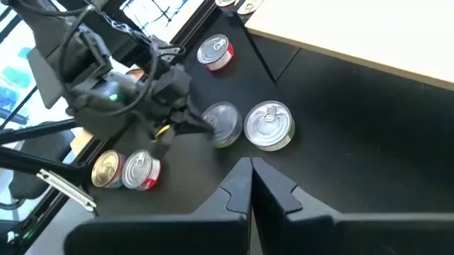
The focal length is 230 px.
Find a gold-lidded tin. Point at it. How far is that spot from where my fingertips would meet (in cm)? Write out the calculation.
Where the fingertips would meet: at (251, 167), depth ≈ 10.9 cm
Gold-lidded tin: at (109, 163), depth ≈ 56.7 cm
Ahead = object depth - fingertip depth = 56.7 - 10.9 = 45.8 cm
Right of the fingertips ≈ -30.8 cm
Down from the fingertips ≈ 7.0 cm
Distance = sqrt(ahead^2 + right^2 + down^2) = sqrt(45.8^2 + (-30.8)^2 + 7.0^2) = 55.6 cm
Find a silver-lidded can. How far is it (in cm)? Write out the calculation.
Position in the image: (268, 121)
Opposite edges: (253, 108), (288, 143)
Size in the image = sqrt((288 - 253)^2 + (143 - 108)^2) = 49 px
Actual size ≈ 9.3 cm
Depth = focal length * actual size / size in the image = 230 * 9.3 / 49 = 43.7 cm
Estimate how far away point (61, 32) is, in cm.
33.0
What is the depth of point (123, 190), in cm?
56.0
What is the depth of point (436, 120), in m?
0.322
